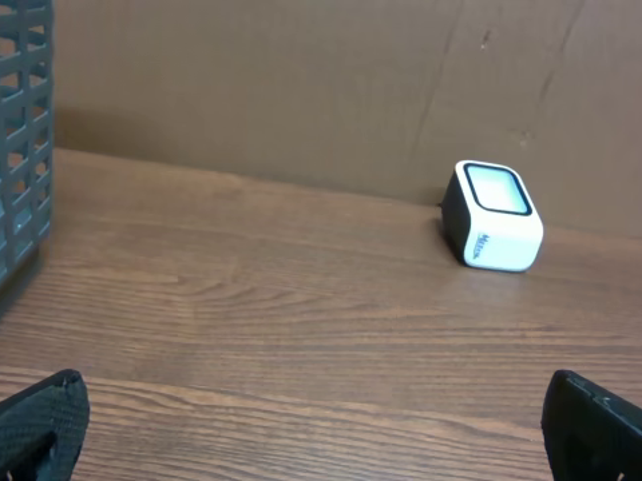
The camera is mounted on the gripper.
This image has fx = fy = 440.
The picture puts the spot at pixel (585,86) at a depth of 0.57 m.
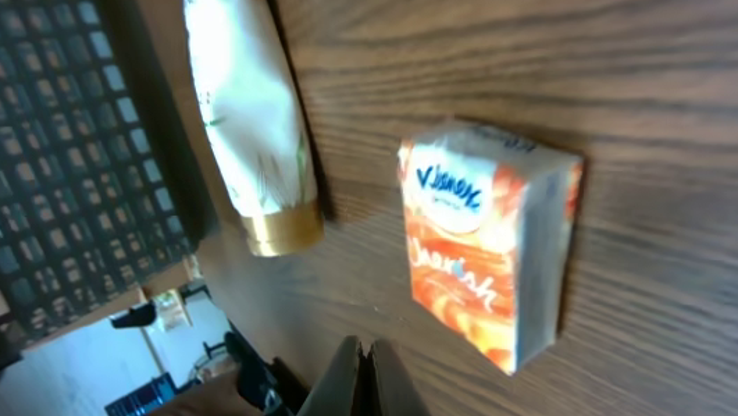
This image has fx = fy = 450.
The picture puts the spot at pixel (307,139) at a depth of 0.26 m.
